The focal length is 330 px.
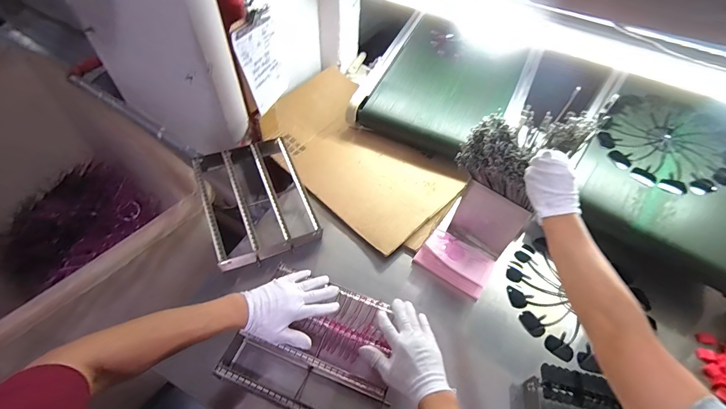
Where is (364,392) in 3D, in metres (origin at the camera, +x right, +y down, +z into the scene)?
(0.003, 0.348, 0.616)

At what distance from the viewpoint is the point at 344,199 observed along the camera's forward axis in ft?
3.034

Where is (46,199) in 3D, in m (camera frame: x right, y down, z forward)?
(-1.280, -0.019, 1.350)

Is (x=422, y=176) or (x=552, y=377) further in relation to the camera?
(x=422, y=176)

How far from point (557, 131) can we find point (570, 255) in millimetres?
269

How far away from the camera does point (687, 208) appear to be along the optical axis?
796 millimetres

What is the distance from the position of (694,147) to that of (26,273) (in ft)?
7.059

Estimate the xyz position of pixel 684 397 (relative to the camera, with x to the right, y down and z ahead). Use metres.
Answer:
(0.327, 0.196, 0.339)

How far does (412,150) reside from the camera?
3.353 feet

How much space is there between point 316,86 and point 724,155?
1174 millimetres

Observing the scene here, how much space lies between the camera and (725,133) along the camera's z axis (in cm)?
87.2

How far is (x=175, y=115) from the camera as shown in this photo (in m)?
1.008

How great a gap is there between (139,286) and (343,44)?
0.981 m

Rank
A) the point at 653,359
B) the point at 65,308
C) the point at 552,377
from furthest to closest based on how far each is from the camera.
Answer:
the point at 65,308, the point at 552,377, the point at 653,359

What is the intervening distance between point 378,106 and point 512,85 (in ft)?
1.420

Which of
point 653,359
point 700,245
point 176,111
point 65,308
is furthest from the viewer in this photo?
point 176,111

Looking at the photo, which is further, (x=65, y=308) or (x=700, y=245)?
(x=700, y=245)

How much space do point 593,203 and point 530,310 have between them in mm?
305

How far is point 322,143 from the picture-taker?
3.407ft

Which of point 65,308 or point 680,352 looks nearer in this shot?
point 65,308

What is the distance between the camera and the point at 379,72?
110.1 cm

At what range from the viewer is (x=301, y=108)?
1.119m

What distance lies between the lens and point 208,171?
0.899m
